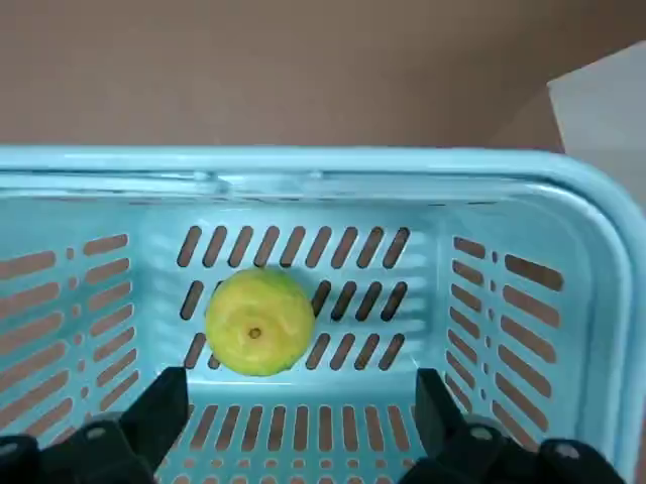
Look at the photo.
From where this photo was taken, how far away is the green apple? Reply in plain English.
It's 27.5 centimeters away.
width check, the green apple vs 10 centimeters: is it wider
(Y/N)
N
